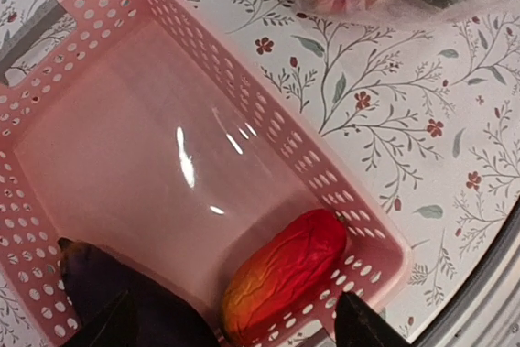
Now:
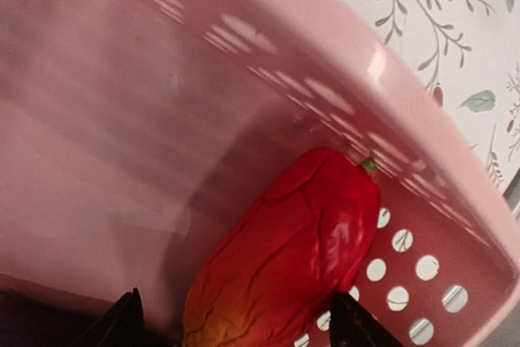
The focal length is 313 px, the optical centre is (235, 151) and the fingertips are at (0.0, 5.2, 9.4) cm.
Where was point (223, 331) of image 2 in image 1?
[250, 284]
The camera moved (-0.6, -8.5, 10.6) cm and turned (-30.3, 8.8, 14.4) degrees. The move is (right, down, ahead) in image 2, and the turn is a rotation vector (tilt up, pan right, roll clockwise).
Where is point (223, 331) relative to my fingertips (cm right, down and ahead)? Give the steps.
Match in image 1: (250, 284)
Lens distortion: large, but it mostly cancels out here
With the camera's turn undone = (250, 284) rotated by (30.3, -8.8, -14.4) degrees = (212, 111)
Parallax in y = 111 - 331 = -220 px
Pixels from centre = 111 - 151 = -40 px
Depth = (focal length · move down - pixels from centre · move ahead) / parallax = (313 · (-8.5) - (-40) · 10.6) / (-220) = (-2660.5 - (-424)) / (-220) = -2236.5 / (-220) = 10.2 cm
Right of the camera ≈ -0.4 cm
Down from the camera ≈ 6.7 cm
Offset = (right, down, depth) - fingertips = (-0.4, 6.7, 10.2) - (0.0, 5.2, 9.4) = (-0.4, 1.5, 0.8) cm
Between the fingers? maybe
